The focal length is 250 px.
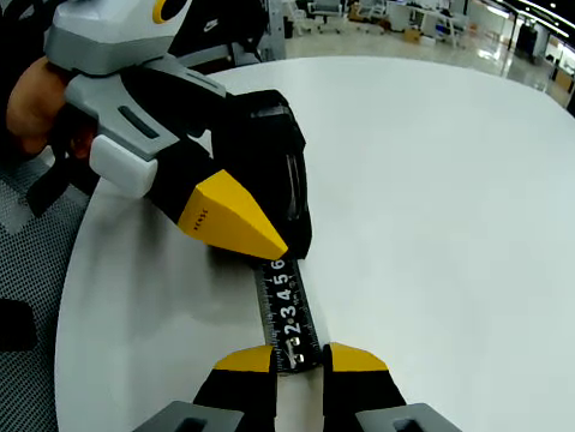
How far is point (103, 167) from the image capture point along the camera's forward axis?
3.58 inches

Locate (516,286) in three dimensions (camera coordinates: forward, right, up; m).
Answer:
(0.128, 0.172, -0.053)

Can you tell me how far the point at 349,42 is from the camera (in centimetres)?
275.8

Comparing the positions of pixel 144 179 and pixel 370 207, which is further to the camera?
pixel 370 207

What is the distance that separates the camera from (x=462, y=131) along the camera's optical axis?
247mm

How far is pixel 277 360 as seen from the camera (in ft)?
0.342

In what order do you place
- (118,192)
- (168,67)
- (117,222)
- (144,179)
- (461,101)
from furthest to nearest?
(461,101) > (118,192) > (117,222) > (168,67) > (144,179)

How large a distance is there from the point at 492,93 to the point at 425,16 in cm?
399.6

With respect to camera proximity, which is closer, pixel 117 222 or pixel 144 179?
pixel 144 179

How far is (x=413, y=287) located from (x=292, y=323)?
0.082m

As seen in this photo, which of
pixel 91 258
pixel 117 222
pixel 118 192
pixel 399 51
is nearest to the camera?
pixel 91 258

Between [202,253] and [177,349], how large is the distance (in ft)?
0.229

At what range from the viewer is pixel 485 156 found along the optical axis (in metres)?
0.217

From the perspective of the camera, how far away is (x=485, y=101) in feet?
1.027

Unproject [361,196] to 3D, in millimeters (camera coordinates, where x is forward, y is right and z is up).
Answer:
(191, 58, 15)

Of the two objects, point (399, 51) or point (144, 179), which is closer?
point (144, 179)

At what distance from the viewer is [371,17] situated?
3.086 m

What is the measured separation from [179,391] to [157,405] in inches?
0.76

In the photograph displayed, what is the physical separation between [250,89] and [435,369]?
0.388 m

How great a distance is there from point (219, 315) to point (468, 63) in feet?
13.763

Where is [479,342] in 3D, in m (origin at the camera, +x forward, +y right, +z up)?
(0.112, 0.120, -0.081)

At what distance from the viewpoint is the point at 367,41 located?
2.826 m

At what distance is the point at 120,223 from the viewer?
19.7cm
